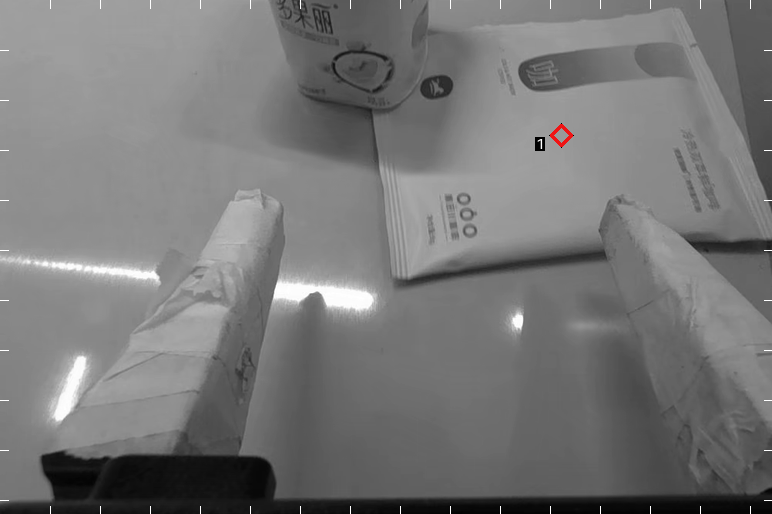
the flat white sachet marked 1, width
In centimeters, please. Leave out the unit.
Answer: 12.3
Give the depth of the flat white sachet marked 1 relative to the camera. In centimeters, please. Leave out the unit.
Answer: 17.1
